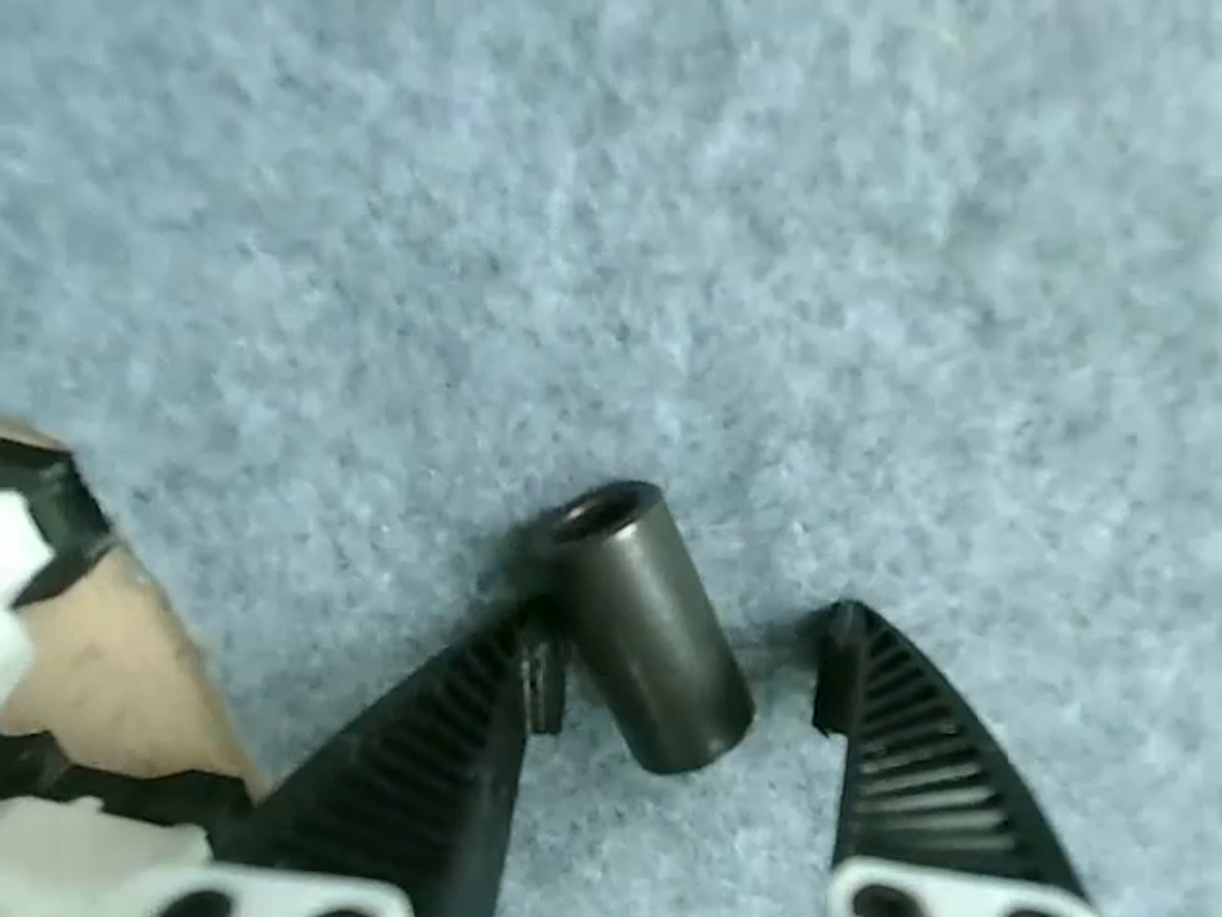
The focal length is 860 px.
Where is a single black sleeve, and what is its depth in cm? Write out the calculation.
Pixel: (638, 621)
Endpoints: (583, 496), (706, 765)
Apparent size = √((706 − 583)² + (765 − 496)²) = 296 px
Real size ≈ 3.7 cm
Distance from the camera = focal length × real size / apparent size = 860 × 3.7 / 296 = 10.8 cm
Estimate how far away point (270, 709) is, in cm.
12.2
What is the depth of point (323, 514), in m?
0.113
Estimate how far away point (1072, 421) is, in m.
0.109
